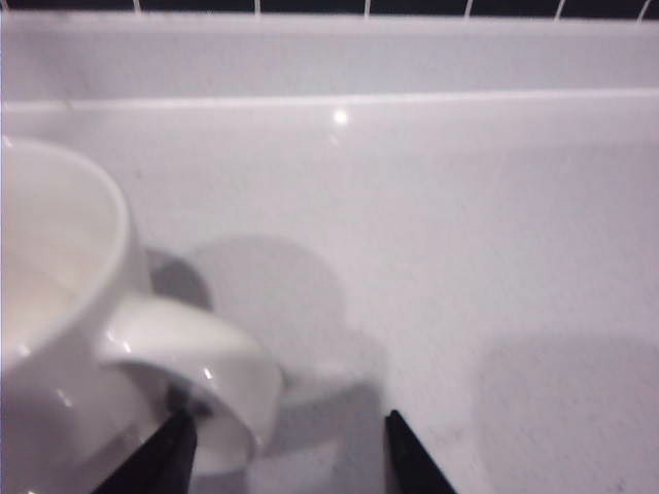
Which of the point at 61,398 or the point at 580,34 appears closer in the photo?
the point at 61,398

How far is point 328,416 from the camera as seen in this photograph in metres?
0.178

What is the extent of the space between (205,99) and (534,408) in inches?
11.20

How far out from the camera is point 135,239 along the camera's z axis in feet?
0.397

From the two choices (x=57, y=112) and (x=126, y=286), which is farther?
(x=57, y=112)

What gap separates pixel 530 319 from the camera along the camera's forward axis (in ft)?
0.722

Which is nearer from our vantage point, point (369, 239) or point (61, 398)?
point (61, 398)

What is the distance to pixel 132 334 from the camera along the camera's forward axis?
0.352 ft

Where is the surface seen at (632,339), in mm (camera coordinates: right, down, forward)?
(137, 43, 216)

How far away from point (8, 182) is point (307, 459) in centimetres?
13.0

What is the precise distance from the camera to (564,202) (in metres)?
0.290

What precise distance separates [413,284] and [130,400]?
14.2 centimetres

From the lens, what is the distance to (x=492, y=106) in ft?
1.227

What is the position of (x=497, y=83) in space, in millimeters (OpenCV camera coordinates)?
(130, -130, 377)

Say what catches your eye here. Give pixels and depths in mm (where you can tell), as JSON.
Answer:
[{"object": "white desk", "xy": [463, 225], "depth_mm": 266}, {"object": "mug", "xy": [63, 310]}]

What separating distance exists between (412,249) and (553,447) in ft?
0.363

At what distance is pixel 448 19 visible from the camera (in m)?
0.350

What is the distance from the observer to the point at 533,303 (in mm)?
227
